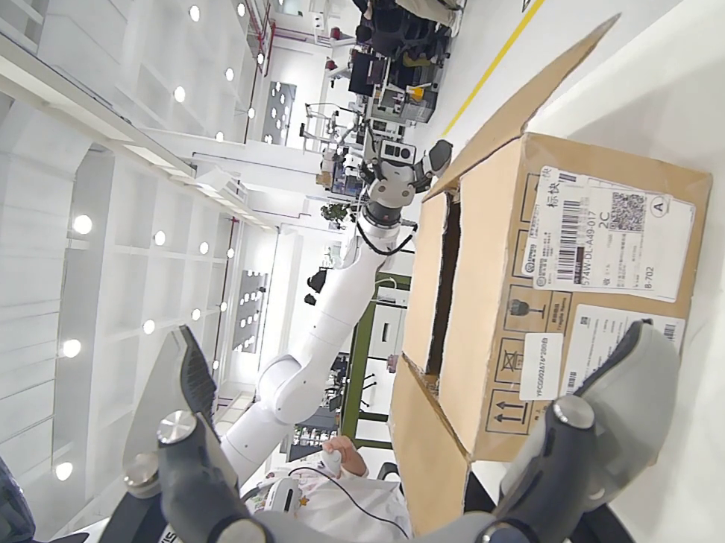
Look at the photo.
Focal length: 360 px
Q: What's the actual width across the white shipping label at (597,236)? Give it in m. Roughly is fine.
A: 0.08 m.
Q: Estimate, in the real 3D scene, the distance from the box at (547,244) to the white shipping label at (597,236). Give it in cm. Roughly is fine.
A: 4 cm.
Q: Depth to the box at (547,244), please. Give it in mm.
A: 251 mm.
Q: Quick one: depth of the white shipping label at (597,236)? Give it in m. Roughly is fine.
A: 0.26 m.
